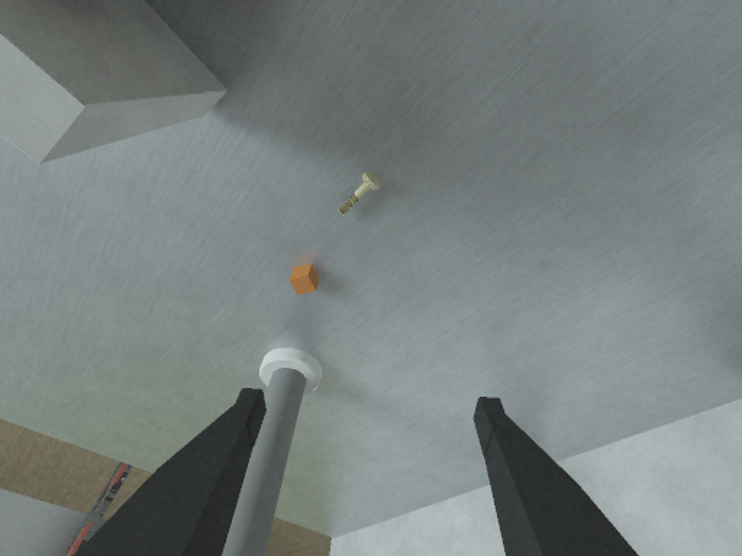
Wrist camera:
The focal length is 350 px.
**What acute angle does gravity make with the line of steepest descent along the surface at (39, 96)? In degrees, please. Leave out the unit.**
77

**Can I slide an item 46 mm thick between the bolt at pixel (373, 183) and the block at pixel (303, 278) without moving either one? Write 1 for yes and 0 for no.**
1

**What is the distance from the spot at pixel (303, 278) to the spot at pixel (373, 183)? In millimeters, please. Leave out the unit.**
136

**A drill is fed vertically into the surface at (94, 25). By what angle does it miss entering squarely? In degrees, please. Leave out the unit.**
77

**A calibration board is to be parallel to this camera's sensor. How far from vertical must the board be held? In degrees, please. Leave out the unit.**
52

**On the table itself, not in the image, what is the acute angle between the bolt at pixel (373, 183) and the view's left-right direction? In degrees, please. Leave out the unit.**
48

